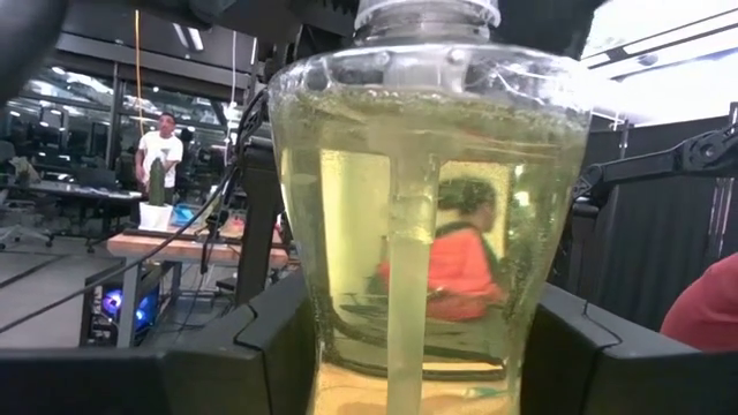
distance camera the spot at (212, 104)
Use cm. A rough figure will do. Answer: 387 cm.
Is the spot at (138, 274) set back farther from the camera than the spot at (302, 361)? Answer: Yep.
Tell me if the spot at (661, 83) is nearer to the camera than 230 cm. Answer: Nope.
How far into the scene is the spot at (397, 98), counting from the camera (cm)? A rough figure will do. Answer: 6 cm.
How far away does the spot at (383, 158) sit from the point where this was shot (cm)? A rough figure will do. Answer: 7 cm.
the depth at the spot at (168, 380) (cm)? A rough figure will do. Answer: 4 cm.
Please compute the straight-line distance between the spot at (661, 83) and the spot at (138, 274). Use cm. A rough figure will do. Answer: 415 cm.
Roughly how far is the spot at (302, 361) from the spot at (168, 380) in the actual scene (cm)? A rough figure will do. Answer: 5 cm.
